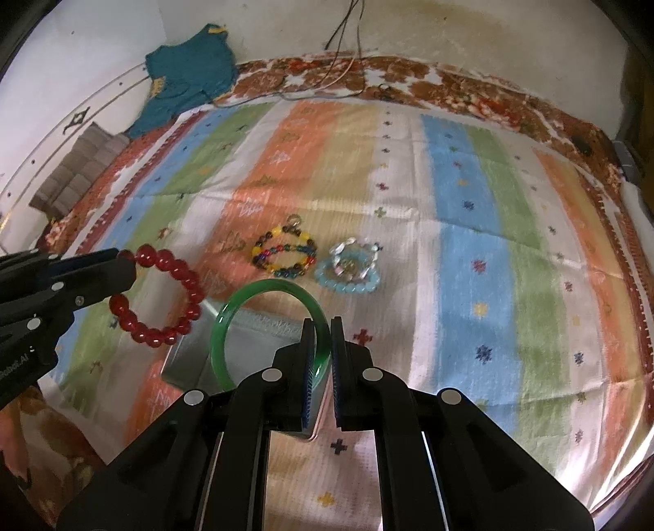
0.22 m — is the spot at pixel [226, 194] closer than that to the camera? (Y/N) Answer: N
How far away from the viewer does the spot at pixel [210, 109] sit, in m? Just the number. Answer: 0.609
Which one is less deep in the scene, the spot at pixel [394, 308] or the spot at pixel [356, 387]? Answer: spot at pixel [356, 387]
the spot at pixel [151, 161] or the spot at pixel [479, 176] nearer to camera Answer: spot at pixel [479, 176]
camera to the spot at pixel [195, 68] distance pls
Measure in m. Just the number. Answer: 0.638
